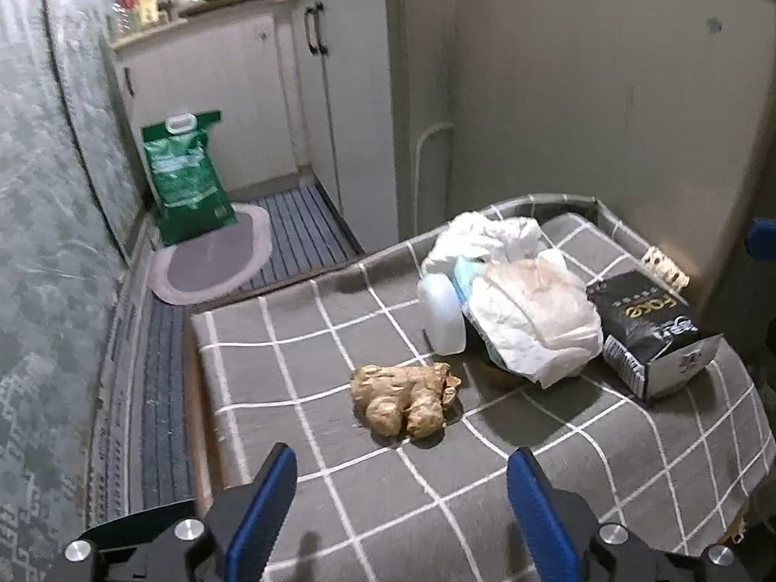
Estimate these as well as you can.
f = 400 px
Query: If I poke the right side of the ginger root, as seen in the image, does it move closer to the green printed sack?
1) yes
2) no
Result: 1
Query: Going to the ginger root after the green printed sack, would the gripper head right or left?
1) left
2) right
Result: 2
Query: If two balls were rolled at equal speed straight from the camera, one to the ginger root and one to the green printed sack, which object would be hit first, the ginger root or the green printed sack?
1) the ginger root
2) the green printed sack
Result: 1
